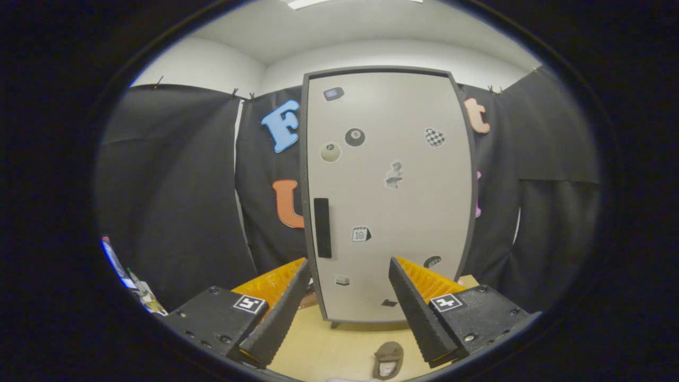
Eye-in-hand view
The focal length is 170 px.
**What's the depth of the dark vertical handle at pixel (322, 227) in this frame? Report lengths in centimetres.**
35.2

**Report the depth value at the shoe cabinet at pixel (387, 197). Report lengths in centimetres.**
33.0

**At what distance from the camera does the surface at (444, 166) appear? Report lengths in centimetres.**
30.4

